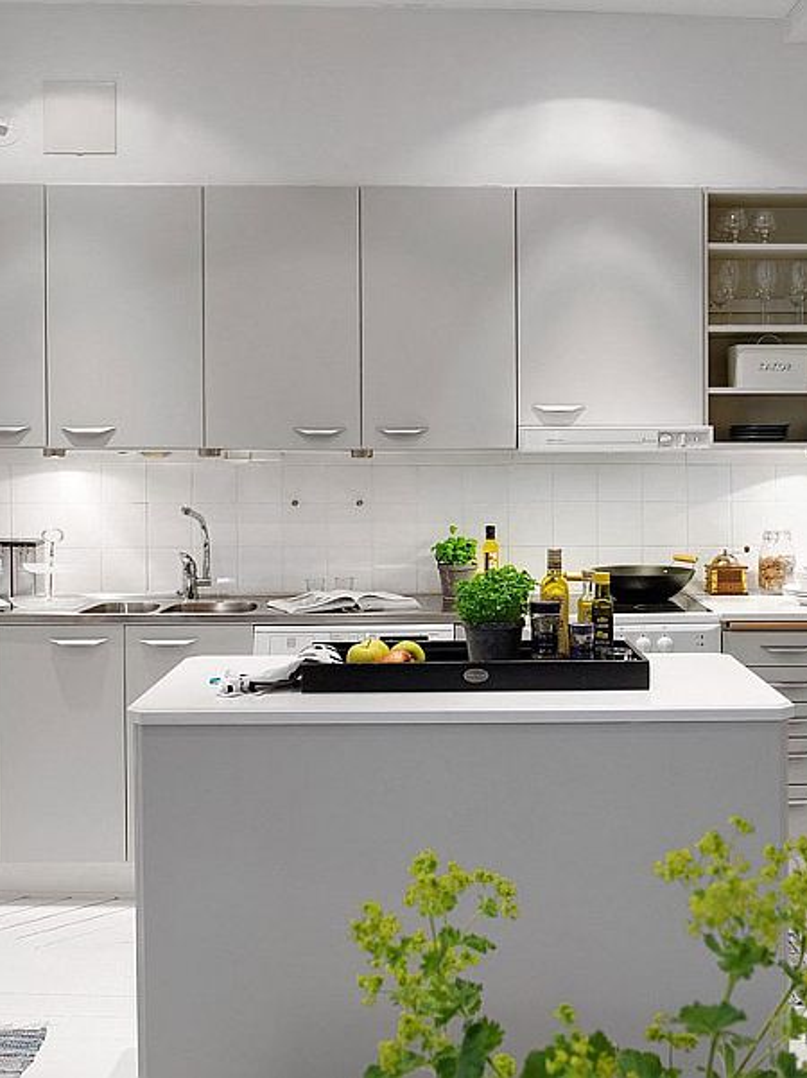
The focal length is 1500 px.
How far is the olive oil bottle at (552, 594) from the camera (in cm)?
313.7
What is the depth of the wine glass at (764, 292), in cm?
524.2
